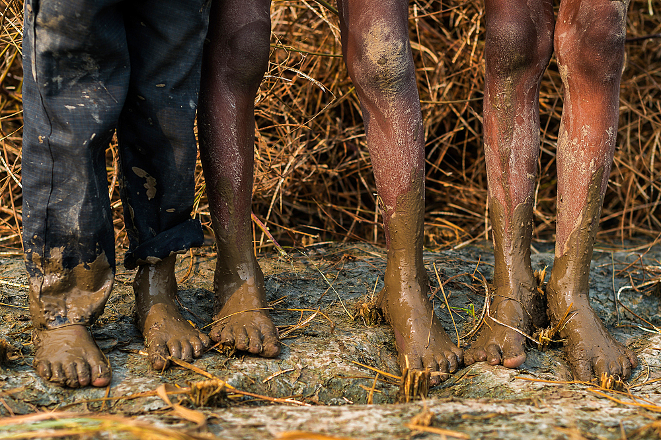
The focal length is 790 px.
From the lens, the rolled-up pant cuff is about 45.1 inches away.
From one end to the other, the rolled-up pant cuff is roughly 4.9 inches.
